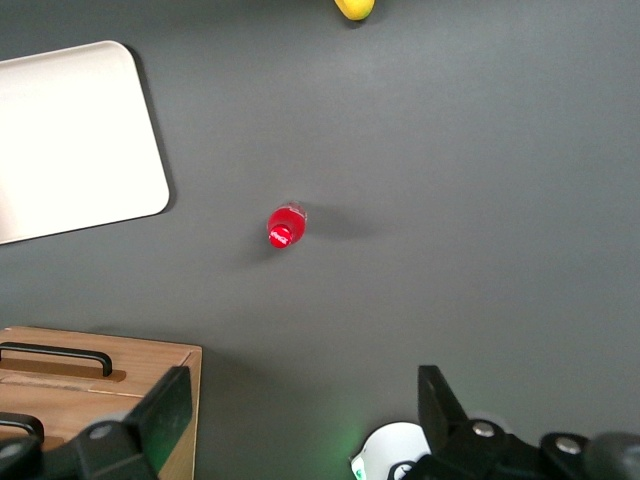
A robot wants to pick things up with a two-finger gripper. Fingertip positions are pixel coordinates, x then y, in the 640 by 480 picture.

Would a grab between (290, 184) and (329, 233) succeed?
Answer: No

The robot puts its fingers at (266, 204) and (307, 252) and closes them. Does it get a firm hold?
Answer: Yes

